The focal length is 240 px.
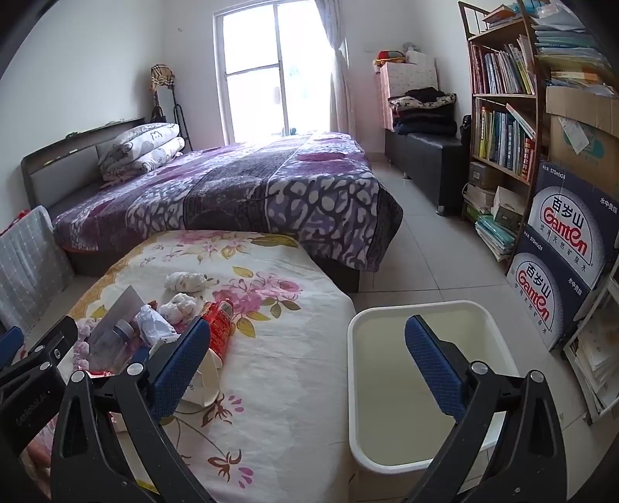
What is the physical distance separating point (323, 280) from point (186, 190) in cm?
52.8

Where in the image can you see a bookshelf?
(502, 96)

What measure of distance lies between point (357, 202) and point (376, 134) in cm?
213.7

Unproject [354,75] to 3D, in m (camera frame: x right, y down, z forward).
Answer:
(0.457, -1.821, 1.918)

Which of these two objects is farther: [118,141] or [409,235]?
[118,141]

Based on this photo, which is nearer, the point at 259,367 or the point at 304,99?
the point at 259,367

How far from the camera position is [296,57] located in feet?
6.351

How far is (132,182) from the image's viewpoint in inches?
46.43

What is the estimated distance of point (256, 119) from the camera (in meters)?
2.392

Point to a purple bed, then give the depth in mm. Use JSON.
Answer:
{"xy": [232, 194], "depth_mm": 605}

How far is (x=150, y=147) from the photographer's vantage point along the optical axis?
4.693ft

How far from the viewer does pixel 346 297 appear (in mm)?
365

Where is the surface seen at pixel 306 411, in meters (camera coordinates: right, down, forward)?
(-0.003, 0.167, 0.214)

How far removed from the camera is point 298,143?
4.164 feet

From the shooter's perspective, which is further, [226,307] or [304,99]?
[304,99]

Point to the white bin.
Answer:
(425, 390)

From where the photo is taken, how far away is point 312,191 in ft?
1.886

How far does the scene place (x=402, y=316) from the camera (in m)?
0.322

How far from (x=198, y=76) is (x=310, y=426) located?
124.65 inches

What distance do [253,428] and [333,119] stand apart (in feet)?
8.237
